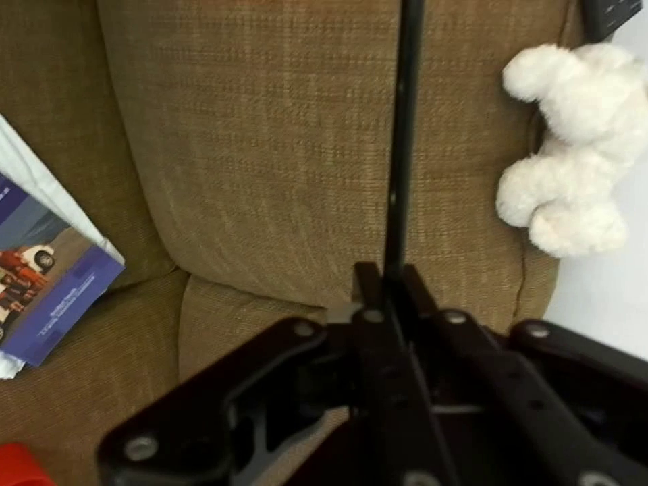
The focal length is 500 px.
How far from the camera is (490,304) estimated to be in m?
0.51

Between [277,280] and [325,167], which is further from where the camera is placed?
[277,280]

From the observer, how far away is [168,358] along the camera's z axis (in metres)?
0.73

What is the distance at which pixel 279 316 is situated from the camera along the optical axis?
0.62 meters

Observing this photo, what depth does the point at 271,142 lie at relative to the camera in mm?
457

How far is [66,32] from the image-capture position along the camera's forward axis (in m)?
0.51

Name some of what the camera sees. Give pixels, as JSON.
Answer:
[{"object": "hanger", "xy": [404, 136]}]

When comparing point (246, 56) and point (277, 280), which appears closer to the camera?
point (246, 56)

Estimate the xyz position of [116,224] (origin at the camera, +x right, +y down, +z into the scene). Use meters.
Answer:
(-0.265, -0.024, 0.615)

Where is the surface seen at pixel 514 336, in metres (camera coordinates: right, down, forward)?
(0.046, 0.023, 0.125)

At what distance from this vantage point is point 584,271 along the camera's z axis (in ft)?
1.95

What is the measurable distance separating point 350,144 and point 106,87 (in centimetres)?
31.6

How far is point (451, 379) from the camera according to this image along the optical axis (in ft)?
0.38

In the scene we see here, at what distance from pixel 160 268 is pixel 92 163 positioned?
0.18 meters

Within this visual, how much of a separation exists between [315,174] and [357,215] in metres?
0.05

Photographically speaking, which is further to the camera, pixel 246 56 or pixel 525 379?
pixel 246 56

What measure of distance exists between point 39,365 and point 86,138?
0.910 feet

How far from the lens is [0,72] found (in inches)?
18.76
